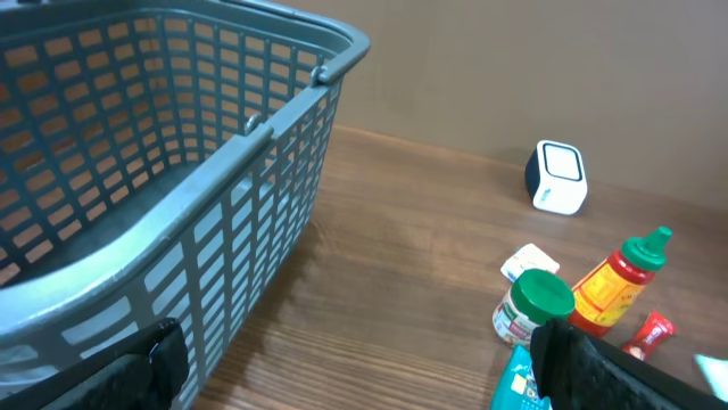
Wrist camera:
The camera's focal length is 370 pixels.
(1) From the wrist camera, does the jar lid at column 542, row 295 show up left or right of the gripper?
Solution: right
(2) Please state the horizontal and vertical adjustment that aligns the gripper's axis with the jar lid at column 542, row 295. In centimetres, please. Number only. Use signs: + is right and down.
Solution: (20.1, 20.3)
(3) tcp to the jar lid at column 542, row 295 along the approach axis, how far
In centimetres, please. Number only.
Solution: 26.0
